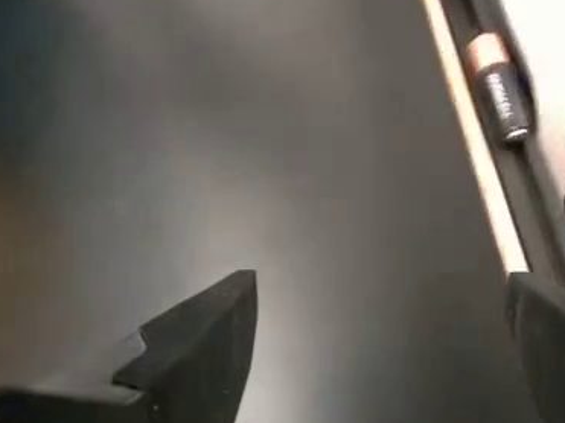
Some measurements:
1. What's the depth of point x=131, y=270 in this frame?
9.8 inches.
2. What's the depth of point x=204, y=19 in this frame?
11.4 inches.
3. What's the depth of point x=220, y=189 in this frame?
9.8 inches.
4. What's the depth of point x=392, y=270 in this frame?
8.5 inches.
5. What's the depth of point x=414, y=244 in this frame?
8.5 inches.
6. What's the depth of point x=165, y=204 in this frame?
10.1 inches.
